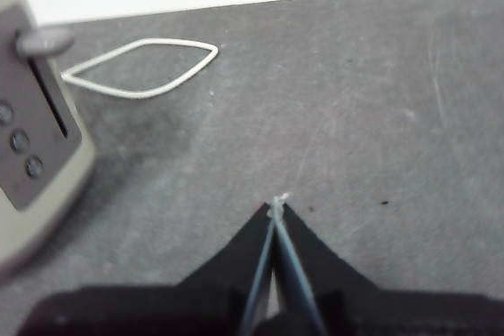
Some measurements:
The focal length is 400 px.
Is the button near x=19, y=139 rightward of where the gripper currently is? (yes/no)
no

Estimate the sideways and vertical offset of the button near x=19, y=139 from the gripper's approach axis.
165 mm to the left and 23 mm down

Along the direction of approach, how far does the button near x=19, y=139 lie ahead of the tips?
about 131 mm

